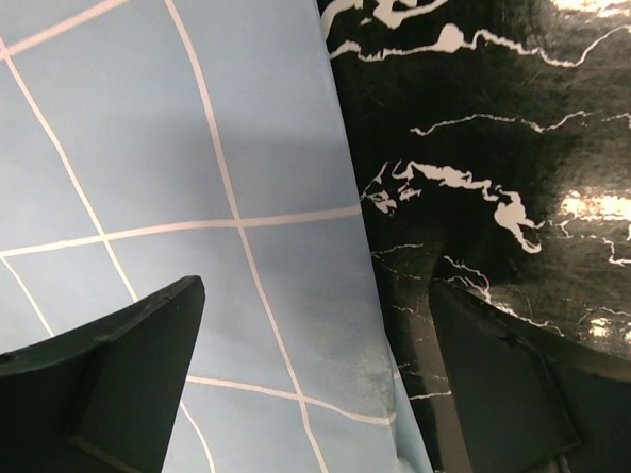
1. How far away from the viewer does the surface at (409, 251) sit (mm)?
148
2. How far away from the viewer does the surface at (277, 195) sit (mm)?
152
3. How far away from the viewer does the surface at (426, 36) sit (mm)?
116
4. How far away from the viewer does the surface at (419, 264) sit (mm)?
149
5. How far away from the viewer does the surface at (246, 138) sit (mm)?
148
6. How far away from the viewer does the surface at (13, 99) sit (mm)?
175
